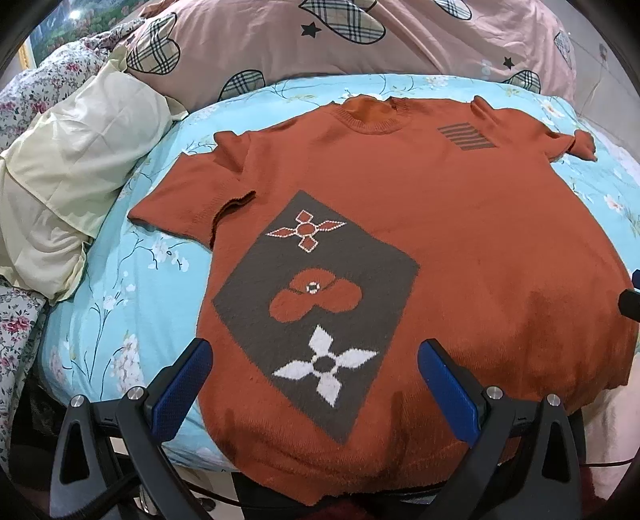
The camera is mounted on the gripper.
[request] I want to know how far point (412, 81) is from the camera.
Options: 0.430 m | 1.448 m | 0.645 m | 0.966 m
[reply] 0.430 m
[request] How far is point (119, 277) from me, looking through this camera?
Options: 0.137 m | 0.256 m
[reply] 0.256 m
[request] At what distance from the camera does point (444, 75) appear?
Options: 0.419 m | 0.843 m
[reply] 0.419 m
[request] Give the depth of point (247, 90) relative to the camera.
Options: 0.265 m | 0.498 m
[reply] 0.498 m
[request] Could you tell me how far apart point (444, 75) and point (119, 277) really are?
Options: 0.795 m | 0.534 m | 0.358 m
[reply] 0.795 m
